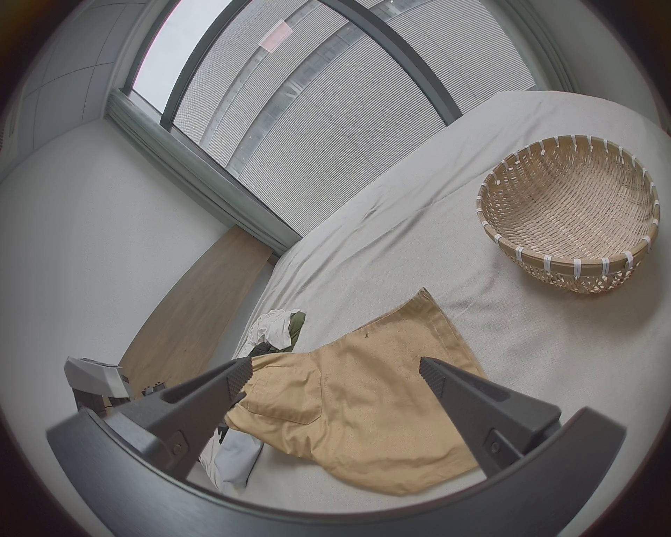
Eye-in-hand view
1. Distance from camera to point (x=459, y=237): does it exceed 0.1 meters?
yes
